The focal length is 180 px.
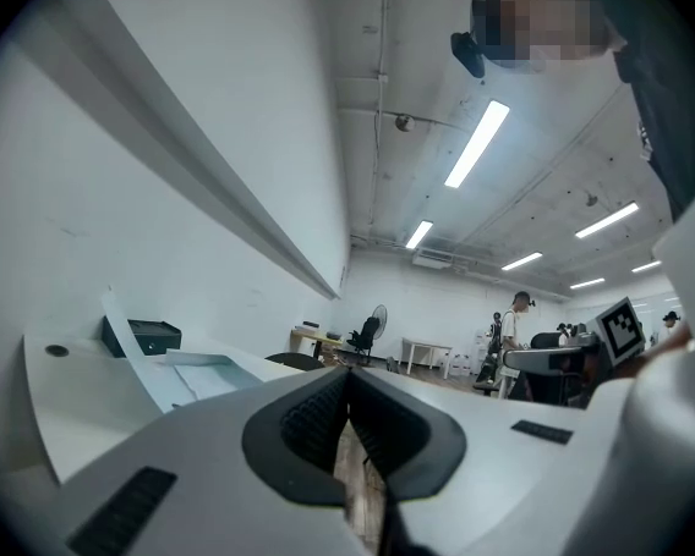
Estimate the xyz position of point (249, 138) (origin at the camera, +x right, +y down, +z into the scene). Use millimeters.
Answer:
(-415, -594, 620)

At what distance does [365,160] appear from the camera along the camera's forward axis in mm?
2360

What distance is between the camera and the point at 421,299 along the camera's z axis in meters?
4.895

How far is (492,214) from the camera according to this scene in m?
3.014

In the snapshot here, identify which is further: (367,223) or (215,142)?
(367,223)

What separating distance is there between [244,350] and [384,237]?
4.434 meters

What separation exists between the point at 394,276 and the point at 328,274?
2.781 meters

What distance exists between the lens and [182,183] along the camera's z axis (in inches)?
20.43

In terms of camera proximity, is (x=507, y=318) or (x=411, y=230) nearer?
(x=507, y=318)

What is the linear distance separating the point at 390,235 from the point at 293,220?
388.2cm

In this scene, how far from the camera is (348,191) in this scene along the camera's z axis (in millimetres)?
3088

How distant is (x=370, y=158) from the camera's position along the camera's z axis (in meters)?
2.300

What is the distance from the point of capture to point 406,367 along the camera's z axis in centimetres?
409.8

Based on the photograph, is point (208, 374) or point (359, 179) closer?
point (208, 374)

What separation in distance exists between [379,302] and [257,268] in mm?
4122

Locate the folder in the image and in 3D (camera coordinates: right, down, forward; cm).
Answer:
[184, 375], at (-44.7, 26.8, 37.0)

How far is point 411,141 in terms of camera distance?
2.042m

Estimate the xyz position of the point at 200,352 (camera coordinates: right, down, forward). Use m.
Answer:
(-0.566, 0.287, 0.569)
